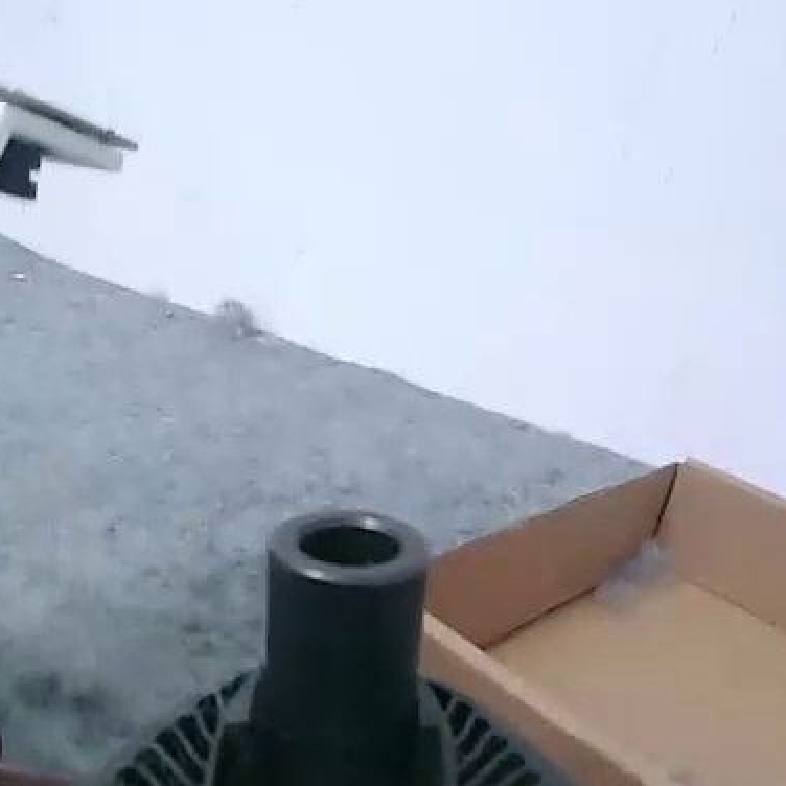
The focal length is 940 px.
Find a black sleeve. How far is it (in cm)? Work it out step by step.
Location: (339, 630)
Edge pixels: (261, 667), (414, 680)
Size in pixels = sqrt((414 - 261)^2 + (680 - 667)^2) = 154 px
Real size: about 1.8 cm
Distance from the camera = focal length * real size / size in pixels = 940 * 1.8 / 154 = 11.0 cm
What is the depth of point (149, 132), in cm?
58.2
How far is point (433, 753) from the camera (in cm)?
11.1
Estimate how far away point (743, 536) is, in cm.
33.0
